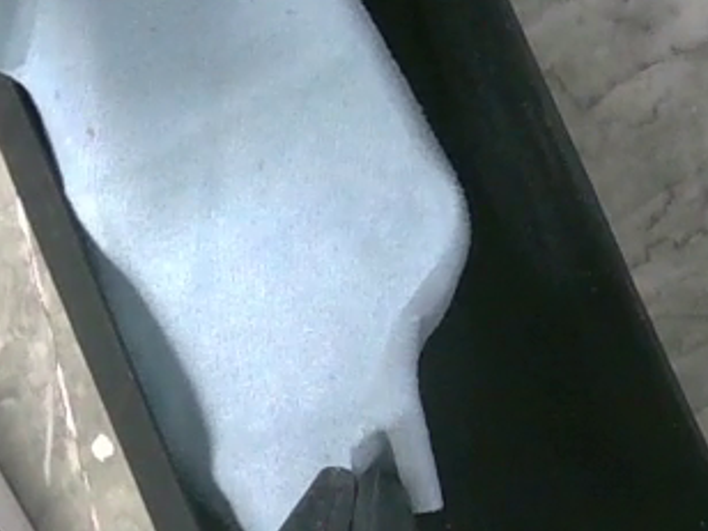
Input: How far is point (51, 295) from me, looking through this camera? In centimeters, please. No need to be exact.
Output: 23
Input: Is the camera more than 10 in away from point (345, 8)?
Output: No.
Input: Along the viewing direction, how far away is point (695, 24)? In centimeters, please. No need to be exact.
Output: 15
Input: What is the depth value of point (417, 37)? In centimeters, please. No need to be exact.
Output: 16
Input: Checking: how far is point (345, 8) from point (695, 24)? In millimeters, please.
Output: 52
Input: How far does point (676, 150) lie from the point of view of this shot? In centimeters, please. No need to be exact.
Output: 15
